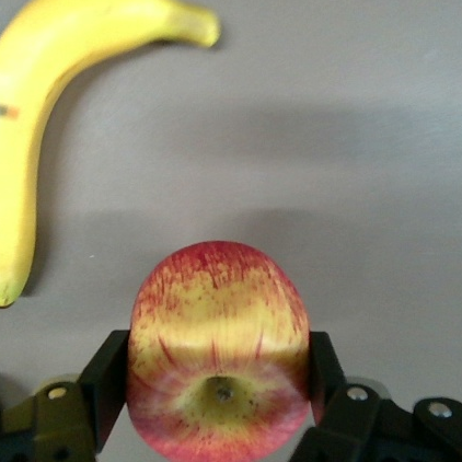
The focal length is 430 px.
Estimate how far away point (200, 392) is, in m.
0.136
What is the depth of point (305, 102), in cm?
24.6
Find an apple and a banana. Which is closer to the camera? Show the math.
Apple: pixel (216, 388), depth ≈ 13.9 cm
Banana: pixel (92, 18), depth ≈ 19.3 cm
Compare the depths: 13.9 < 19.3
Closer: apple
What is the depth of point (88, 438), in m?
0.089
